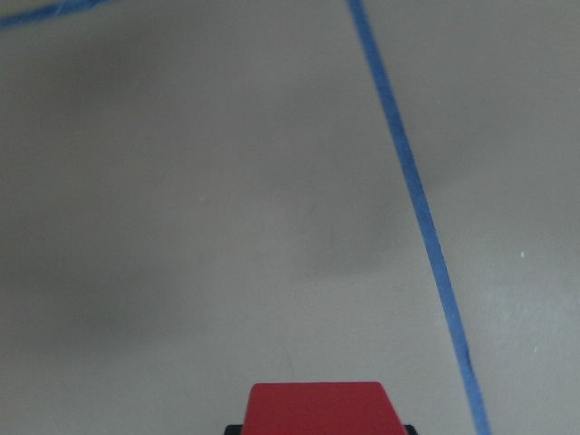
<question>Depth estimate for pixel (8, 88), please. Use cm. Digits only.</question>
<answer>25.8</answer>
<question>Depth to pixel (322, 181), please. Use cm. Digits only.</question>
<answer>27.8</answer>
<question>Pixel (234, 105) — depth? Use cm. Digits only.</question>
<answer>27.2</answer>
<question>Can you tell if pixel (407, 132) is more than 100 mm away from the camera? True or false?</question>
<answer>True</answer>
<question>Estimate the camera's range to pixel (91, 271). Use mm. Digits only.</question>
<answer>265</answer>
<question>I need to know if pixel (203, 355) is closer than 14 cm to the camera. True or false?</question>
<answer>False</answer>
